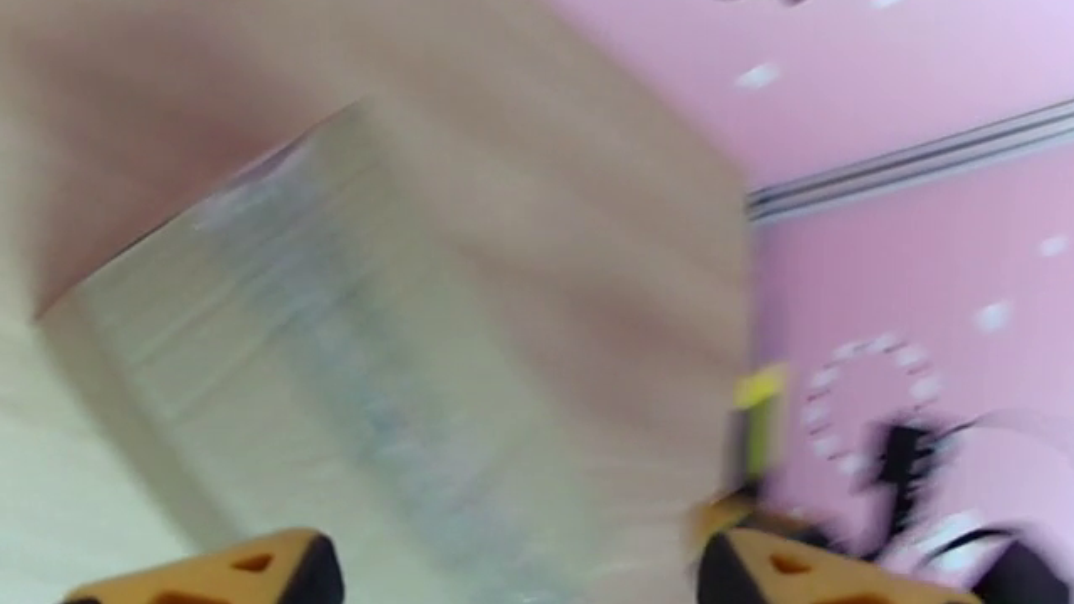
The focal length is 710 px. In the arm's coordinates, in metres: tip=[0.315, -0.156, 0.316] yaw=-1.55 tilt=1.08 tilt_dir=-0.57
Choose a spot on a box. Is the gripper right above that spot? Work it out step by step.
Box: pixel (336, 365)
Going straight down, the gripper lands at: (77, 453)
Offset right in the picture: about 0.055 m
Offset up in the picture: about 0.046 m
Picture right, in the arm's axes = (cos(yaw), sin(yaw)) = (cos(-1.55), sin(-1.55)) = (0.021, -1.000)
Picture up, in the arm's axes = (-sin(yaw), cos(yaw)) = (1.000, 0.021)
Move = offset right * picture right + offset up * picture up = 0.055 * (0.021, -1.000) + 0.046 * (1.000, 0.021) = (0.047, -0.054) m
New position = tip + move = (0.315, -0.156) + (0.047, -0.054) = (0.362, -0.210) m
Distance to move = sqrt(0.047^2 + (-0.054)^2) = 0.072 m
Lined up (within 0.02 m)? 0.072 >= 0.02, so no
